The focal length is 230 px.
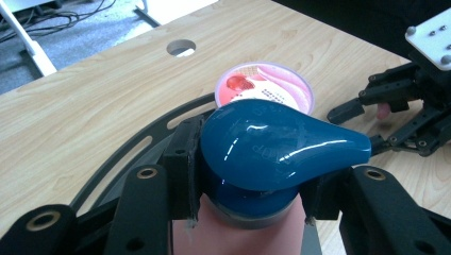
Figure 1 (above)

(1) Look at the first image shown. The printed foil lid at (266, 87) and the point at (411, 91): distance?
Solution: 0.154 m
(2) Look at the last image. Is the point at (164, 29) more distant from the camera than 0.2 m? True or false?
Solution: true
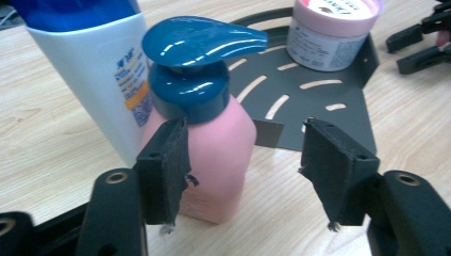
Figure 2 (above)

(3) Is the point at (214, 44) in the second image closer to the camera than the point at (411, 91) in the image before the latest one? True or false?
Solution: true
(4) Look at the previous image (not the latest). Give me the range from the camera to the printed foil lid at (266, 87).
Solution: 0.230 m
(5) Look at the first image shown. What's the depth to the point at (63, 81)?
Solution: 0.341 m
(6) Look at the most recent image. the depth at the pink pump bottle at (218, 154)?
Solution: 0.102 m
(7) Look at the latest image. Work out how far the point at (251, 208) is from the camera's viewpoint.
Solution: 0.195 m
